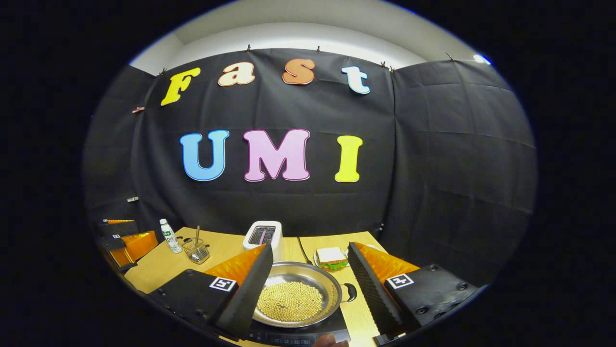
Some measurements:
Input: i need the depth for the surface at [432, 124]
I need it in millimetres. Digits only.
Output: 735
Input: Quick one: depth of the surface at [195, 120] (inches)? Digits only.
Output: 28.4
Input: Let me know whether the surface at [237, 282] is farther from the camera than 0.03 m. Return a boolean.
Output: True
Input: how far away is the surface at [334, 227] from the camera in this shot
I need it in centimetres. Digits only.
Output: 100.9
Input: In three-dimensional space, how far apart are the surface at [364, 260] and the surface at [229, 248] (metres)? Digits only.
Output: 0.778
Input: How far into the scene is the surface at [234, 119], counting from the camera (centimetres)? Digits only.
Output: 81.0
